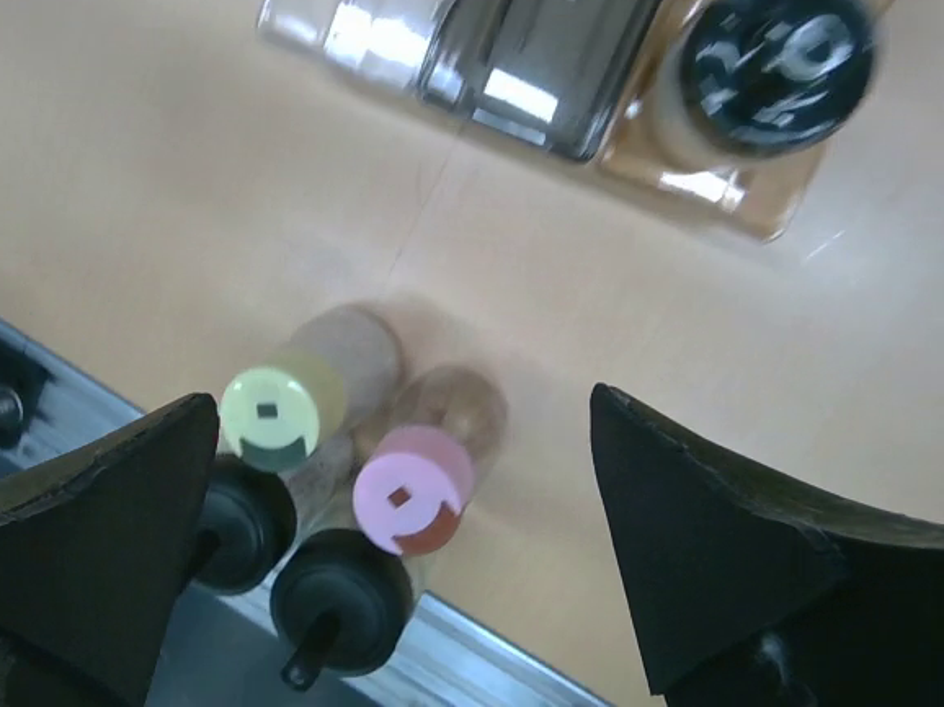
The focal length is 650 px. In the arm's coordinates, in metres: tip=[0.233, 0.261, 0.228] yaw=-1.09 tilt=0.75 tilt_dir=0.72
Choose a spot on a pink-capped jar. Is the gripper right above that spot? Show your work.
Pink-capped jar: pixel (418, 479)
Spot straight below the gripper: (498, 299)
Offset right in the image ≈ -0.021 m
Offset up in the image ≈ -0.061 m
Image right, in the arm's axes = (cos(yaw), sin(yaw)) = (cos(-1.09), sin(-1.09)) = (0.462, -0.887)
Image up, in the arm's axes = (-sin(yaw), cos(yaw)) = (0.887, 0.462)
Move = offset right × image right + offset up × image up = -0.021 × (0.462, -0.887) + (-0.061) × (0.887, 0.462) = (-0.064, -0.010) m
Goal = tip + move = (0.233, 0.261) + (-0.064, -0.010) = (0.169, 0.251) m
Distance to move = √((-0.064)² + (-0.010)²) = 0.065 m
Lined up (within 0.02 m)? 0.065 ≥ 0.02, so no
